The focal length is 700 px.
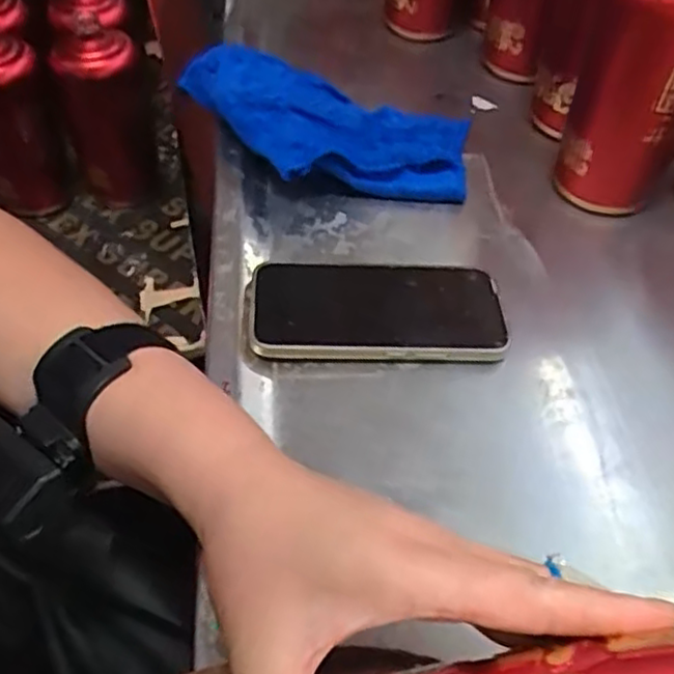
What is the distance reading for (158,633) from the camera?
41.5 cm

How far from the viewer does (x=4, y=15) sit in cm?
69.1

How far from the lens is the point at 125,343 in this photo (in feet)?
1.02

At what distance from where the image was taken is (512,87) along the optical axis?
63.1cm

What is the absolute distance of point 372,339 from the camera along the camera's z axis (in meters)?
0.41

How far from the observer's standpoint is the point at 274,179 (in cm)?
51.9

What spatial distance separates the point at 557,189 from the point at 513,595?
380 mm

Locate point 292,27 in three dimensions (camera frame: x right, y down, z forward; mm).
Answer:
(-43, -301, 685)

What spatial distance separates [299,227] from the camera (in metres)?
0.49

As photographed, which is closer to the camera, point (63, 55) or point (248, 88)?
point (248, 88)

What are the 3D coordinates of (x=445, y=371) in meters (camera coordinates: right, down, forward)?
(0.064, 0.021, 0.419)

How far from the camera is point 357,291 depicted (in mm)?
440

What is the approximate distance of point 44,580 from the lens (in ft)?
1.30

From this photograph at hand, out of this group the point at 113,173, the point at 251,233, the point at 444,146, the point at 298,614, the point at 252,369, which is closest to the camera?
the point at 298,614

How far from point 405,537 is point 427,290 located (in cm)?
23.5

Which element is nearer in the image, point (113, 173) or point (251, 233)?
point (251, 233)

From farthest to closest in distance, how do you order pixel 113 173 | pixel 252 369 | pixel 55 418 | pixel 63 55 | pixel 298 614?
pixel 113 173 > pixel 63 55 > pixel 252 369 > pixel 55 418 > pixel 298 614

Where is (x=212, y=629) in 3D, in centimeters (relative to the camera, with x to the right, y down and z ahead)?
(-5.5, 12.9, 31.0)

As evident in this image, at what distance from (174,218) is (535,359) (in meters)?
0.44

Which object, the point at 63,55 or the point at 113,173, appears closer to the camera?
the point at 63,55

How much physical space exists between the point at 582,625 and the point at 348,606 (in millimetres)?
74

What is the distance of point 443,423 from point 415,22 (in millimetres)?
427

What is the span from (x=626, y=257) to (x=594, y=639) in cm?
34.2
